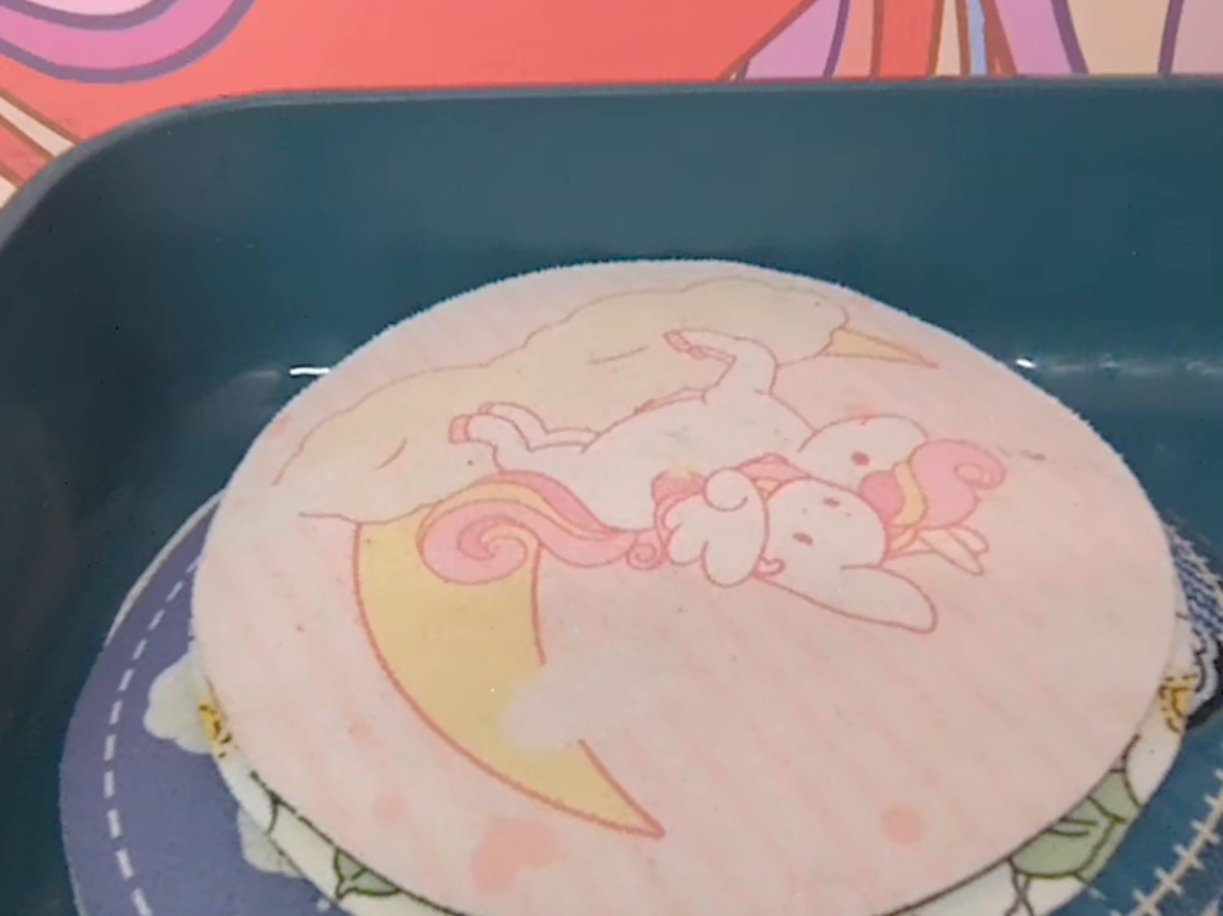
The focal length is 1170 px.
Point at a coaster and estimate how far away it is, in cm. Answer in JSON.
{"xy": [683, 603], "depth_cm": 20.2}
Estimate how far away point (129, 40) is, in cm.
38.5
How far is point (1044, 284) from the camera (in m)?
0.29
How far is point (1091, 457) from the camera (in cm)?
23.0
